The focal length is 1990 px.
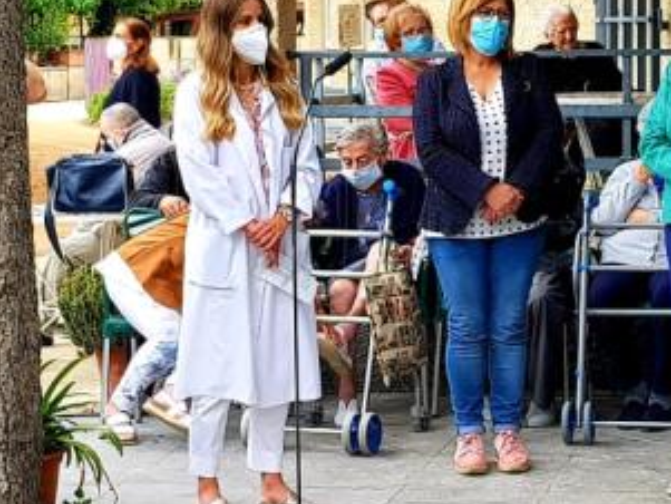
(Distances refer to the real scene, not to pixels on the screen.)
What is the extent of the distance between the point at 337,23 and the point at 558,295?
899 inches

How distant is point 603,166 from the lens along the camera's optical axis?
995cm

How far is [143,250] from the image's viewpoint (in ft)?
29.2

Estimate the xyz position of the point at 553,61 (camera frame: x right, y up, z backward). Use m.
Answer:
(1.25, 1.09, -11.28)

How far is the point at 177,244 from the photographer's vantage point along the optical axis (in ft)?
29.1

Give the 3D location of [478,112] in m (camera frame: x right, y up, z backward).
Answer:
(0.58, 0.57, -8.10)

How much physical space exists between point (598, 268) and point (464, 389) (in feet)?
4.37

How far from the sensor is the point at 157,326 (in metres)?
8.81

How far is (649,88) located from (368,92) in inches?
144

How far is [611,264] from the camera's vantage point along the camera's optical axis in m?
9.14

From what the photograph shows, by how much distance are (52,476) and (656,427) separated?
2.91 meters

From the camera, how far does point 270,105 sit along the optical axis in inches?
295

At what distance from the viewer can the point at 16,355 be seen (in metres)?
6.78

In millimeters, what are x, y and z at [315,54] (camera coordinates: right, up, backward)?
(-97, 978, -9865)

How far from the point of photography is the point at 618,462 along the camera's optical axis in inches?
325

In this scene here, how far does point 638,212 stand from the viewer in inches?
359

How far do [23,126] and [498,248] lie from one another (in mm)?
2172

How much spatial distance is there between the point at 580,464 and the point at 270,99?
2058mm
